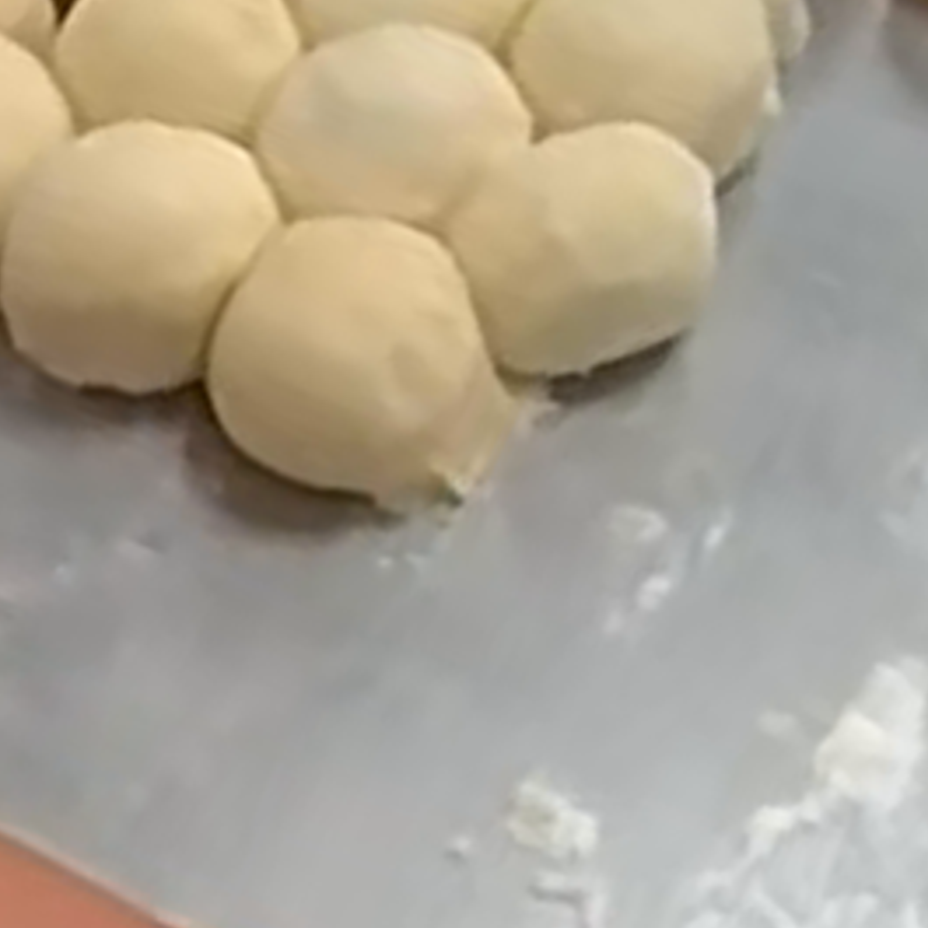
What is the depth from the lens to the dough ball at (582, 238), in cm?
44.0
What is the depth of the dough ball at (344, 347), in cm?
42.2
